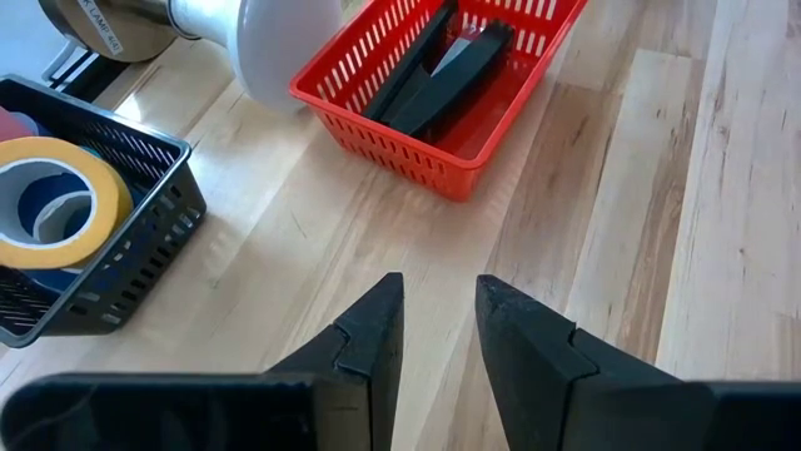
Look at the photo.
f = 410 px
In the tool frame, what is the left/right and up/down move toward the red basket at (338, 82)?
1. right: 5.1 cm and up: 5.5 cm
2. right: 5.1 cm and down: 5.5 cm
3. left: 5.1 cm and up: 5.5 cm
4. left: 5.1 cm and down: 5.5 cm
3
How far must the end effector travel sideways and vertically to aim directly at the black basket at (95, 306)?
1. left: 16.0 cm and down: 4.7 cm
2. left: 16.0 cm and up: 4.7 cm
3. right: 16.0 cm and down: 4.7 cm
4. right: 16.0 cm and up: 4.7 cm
1
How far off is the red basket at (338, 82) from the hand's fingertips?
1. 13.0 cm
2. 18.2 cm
2
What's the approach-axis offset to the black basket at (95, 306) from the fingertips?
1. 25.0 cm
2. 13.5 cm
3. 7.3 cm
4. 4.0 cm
3
